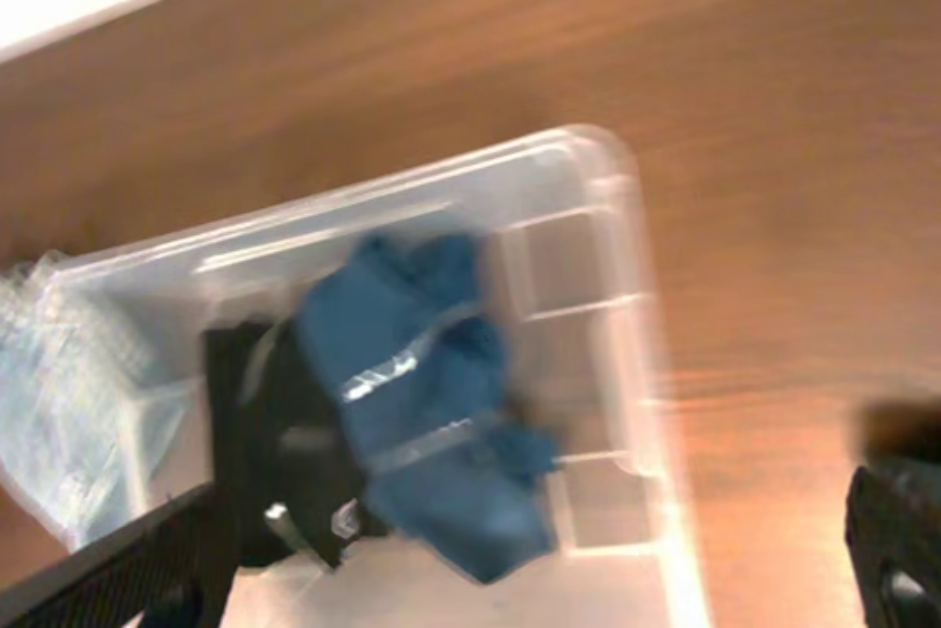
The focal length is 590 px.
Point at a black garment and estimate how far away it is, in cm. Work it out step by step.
Location: (286, 466)
Opposite edges: (249, 322), (314, 550)
Span in pixels = sqrt((314 - 249)^2 + (550 - 322)^2) = 237 px
Real span ≈ 17.9 cm
Distance from the camera = focal length * real span / span in pixels = 590 * 17.9 / 237 = 44.6 cm
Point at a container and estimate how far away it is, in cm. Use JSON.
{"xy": [540, 192], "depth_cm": 37.6}
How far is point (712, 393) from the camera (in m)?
0.399
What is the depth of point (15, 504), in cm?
58.3
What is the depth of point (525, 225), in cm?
43.2
